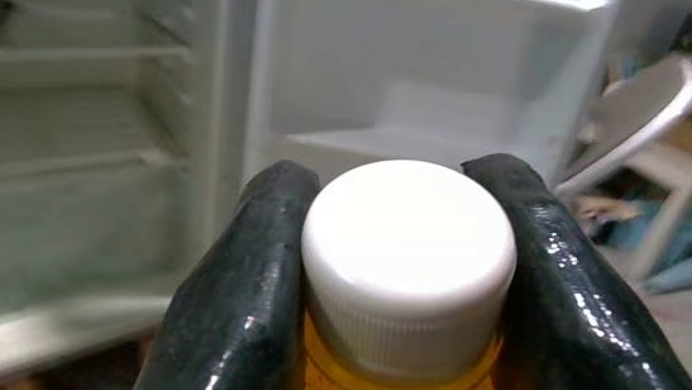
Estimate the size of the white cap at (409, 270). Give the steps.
Physical size ≈ 3.1 cm
Opposite edges: (409, 161), (409, 383)
Size in the image = 383 - 161 = 222 px
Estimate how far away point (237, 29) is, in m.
0.62
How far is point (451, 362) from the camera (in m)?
0.07
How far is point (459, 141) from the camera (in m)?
0.65
